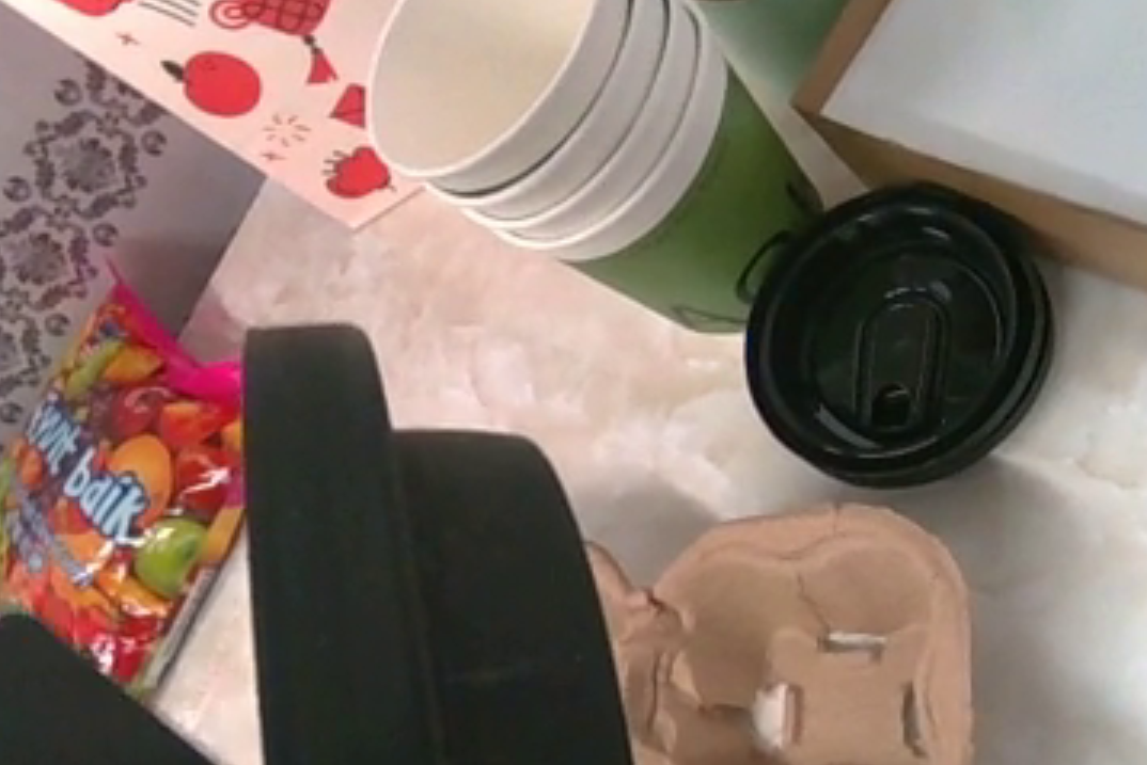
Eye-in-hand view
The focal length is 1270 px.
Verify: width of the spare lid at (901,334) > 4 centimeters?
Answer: Yep.
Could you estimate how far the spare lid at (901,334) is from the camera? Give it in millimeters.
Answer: Around 389 millimeters.
